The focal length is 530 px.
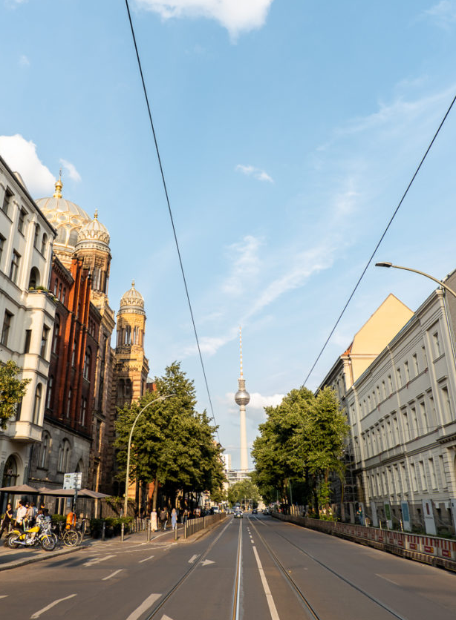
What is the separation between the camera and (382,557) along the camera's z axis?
2048 centimetres

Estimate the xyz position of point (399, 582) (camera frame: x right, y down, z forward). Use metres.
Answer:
(4.27, 6.81, 13.04)

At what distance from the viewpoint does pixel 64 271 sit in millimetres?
43676

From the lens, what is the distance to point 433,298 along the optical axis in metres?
33.1

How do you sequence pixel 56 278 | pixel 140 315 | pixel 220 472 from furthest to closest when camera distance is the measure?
1. pixel 140 315
2. pixel 220 472
3. pixel 56 278

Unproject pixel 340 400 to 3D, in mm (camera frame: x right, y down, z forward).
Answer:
(13545, 10881, 63504)

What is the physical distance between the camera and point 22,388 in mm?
19394

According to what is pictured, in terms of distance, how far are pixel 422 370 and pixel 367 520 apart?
1182 centimetres

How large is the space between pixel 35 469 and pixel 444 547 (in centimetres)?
2653

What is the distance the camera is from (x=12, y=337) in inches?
1211

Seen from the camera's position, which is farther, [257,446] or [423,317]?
[257,446]

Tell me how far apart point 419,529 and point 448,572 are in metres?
16.0

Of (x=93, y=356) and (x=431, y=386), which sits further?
(x=93, y=356)

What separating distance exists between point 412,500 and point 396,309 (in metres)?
25.6

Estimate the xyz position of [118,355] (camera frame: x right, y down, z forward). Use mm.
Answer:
(-15054, 6309, 73101)

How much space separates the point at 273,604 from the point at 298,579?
3.83 metres

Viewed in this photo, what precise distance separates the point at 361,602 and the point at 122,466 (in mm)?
43720

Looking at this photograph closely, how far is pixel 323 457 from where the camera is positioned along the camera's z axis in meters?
49.5

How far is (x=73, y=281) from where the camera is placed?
150 ft

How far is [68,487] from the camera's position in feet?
85.9

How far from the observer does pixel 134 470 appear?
1860 inches

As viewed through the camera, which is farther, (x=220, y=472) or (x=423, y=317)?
(x=220, y=472)

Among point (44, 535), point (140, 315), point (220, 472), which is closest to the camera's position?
point (44, 535)
